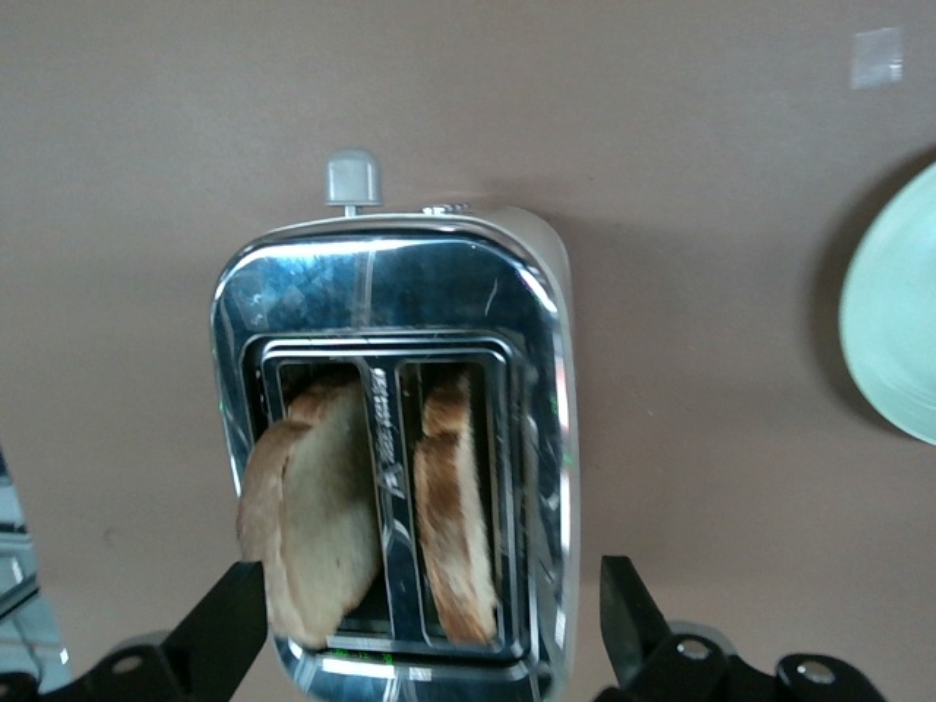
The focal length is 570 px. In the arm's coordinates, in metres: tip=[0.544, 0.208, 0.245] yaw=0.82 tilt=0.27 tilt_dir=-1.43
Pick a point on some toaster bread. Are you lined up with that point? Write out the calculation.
Toaster bread: pixel (307, 512)
Where the gripper would land: (466, 487)
Error right in the picture ~ -0.063 m
Error up in the picture ~ -0.015 m
Picture right, in the arm's axes = (cos(yaw), sin(yaw)) = (cos(0.82), sin(0.82)) = (0.682, 0.731)
Picture up, in the arm's axes = (-sin(yaw), cos(yaw)) = (-0.731, 0.682)
Move = error right * picture right + error up * picture up = -0.063 * (0.682, 0.731) + (-0.015) * (-0.731, 0.682) = (-0.032, -0.056) m
Target = tip + move = (0.544, 0.208) + (-0.032, -0.056) = (0.512, 0.152) m
Length of the move = sqrt((-0.032)**2 + (-0.056)**2) = 0.064 m
Lined up (within 0.02 m)? 0.064 >= 0.02, so no
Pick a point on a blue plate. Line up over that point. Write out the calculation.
Blue plate: pixel (888, 293)
Where the gripper would land: (466, 487)
Error right in the picture ~ 0.231 m
Error up in the picture ~ 0.037 m
Picture right, in the arm's axes = (cos(yaw), sin(yaw)) = (cos(0.82), sin(0.82)) = (0.682, 0.731)
Picture up, in the arm's axes = (-sin(yaw), cos(yaw)) = (-0.731, 0.682)
Move = error right * picture right + error up * picture up = 0.231 * (0.682, 0.731) + 0.037 * (-0.731, 0.682) = (0.130, 0.194) m
Target = tip + move = (0.544, 0.208) + (0.130, 0.194) = (0.674, 0.402) m
Length of the move = sqrt(0.130**2 + 0.194**2) = 0.234 m
Lined up to begin with (within 0.02 m)? 0.234 >= 0.02, so no
